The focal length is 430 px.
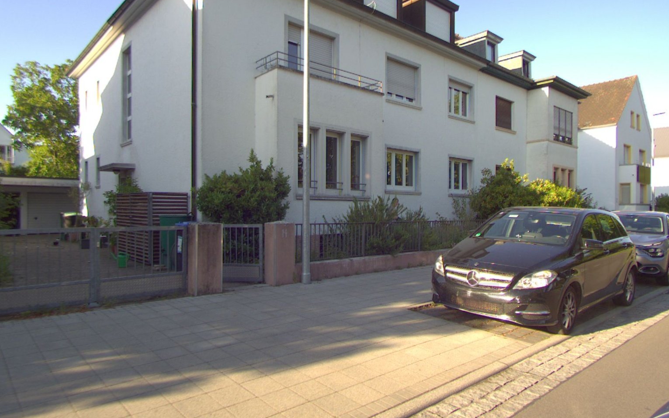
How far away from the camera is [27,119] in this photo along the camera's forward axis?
28913 millimetres

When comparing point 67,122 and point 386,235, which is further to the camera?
point 67,122

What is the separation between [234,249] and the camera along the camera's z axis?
965 cm

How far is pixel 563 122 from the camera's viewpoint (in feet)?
74.5

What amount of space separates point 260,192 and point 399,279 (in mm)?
3447

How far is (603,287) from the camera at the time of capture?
6.40 meters

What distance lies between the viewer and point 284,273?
26.5ft

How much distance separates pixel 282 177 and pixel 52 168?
27716 millimetres

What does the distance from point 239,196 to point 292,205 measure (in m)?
1.86

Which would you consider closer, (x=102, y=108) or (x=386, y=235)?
(x=386, y=235)

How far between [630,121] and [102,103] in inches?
1408

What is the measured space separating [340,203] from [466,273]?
631cm

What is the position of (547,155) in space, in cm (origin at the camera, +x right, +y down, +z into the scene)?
(1024, -248, 2160)

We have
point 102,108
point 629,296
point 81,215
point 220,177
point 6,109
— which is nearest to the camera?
point 629,296

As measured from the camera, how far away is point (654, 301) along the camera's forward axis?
310 inches

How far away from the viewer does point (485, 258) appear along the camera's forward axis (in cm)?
571

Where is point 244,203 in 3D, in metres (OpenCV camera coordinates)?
(-1.93, -0.12, 9.21)

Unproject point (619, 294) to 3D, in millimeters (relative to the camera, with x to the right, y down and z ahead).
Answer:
(4645, 1353, 7393)

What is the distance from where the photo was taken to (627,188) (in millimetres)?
32698

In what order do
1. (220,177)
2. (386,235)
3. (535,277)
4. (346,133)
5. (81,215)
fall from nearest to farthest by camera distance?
(535,277), (220,177), (386,235), (346,133), (81,215)

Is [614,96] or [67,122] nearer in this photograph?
[67,122]

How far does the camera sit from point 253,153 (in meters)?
11.2

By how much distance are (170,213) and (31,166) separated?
33492 millimetres
